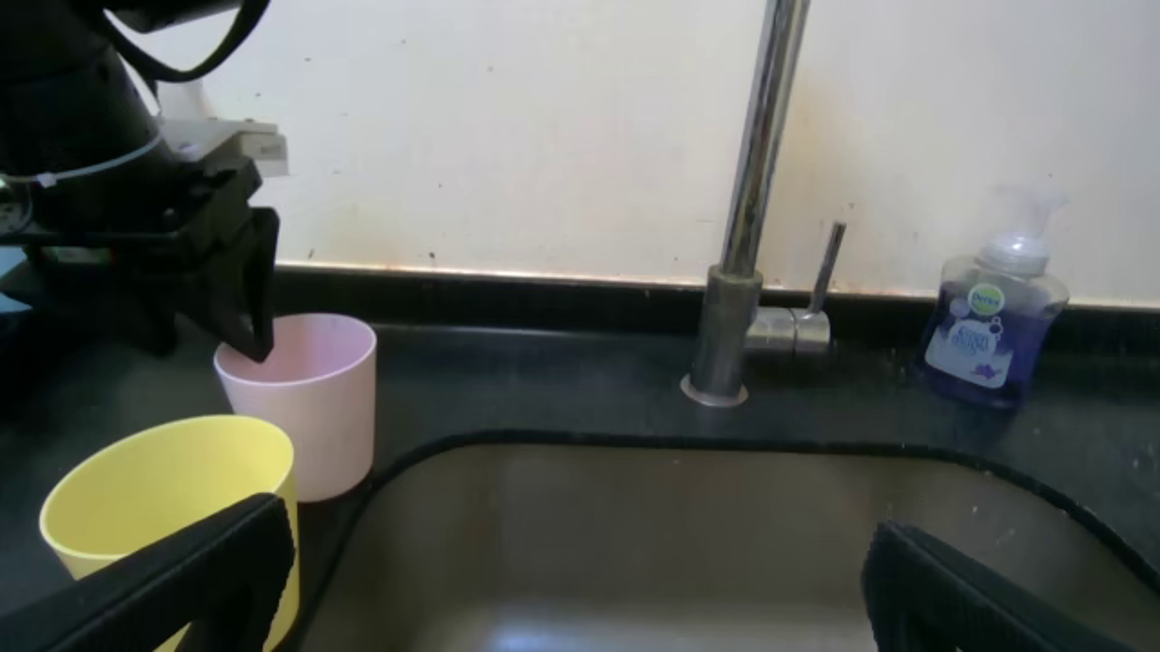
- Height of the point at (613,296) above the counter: 3.6 cm.
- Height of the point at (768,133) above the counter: 19.2 cm.
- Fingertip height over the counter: 16.9 cm.
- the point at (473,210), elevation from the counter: 10.2 cm.
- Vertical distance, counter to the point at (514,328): 0.0 cm.
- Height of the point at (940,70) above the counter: 22.7 cm.
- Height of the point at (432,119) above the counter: 17.3 cm.
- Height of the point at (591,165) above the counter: 14.4 cm.
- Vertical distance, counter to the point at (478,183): 12.5 cm.
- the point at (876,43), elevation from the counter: 24.3 cm.
